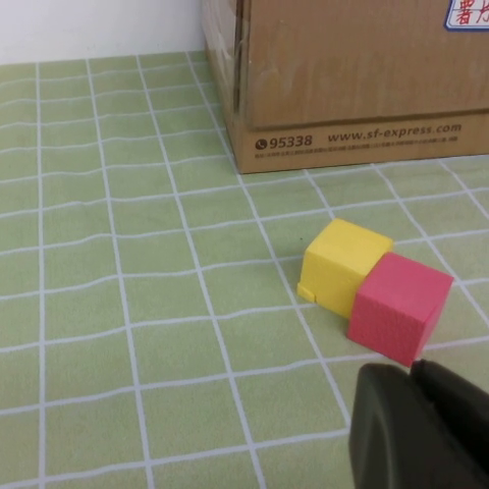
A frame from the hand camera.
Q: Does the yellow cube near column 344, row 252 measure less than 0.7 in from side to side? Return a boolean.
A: false
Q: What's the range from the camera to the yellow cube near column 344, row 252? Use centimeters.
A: about 32.9 cm
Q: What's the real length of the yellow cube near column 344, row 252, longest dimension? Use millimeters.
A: about 48 mm
